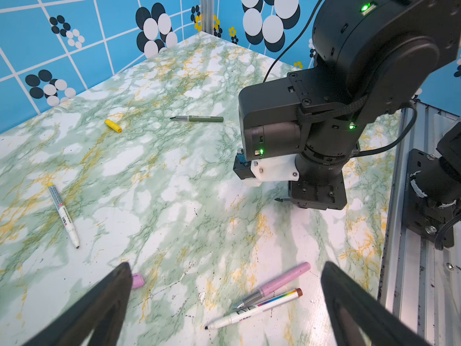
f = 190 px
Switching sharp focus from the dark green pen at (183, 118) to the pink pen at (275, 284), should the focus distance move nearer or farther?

nearer

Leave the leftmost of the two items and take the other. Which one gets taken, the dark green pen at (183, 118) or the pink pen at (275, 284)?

the pink pen

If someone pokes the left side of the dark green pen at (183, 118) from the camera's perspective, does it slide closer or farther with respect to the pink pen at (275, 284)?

closer

